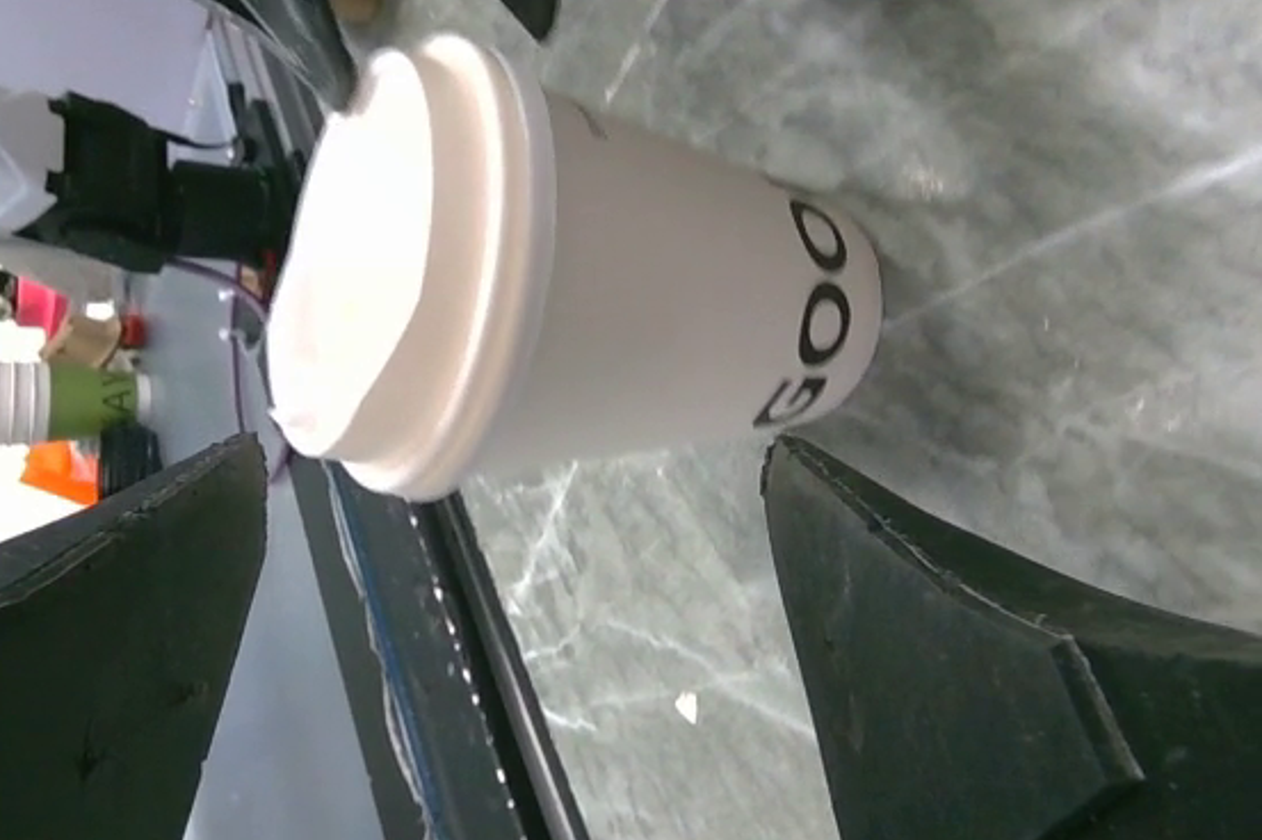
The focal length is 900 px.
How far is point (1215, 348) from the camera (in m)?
0.157
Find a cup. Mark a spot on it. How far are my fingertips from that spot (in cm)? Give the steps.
Where the fingertips would meet: at (516, 456), depth: about 14.9 cm
Cup: at (528, 281), depth: about 14.5 cm
Ahead = object depth - fingertip depth = 14.5 - 14.9 = -0.4 cm
Right of the fingertips: about 0.2 cm
Down from the fingertips: about -2.9 cm
Total distance = sqrt(ahead^2 + right^2 + down^2) = sqrt((-0.4)^2 + 0.2^2 + (-2.9)^2) = 2.9 cm
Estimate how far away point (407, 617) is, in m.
0.411
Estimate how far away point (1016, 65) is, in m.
0.189
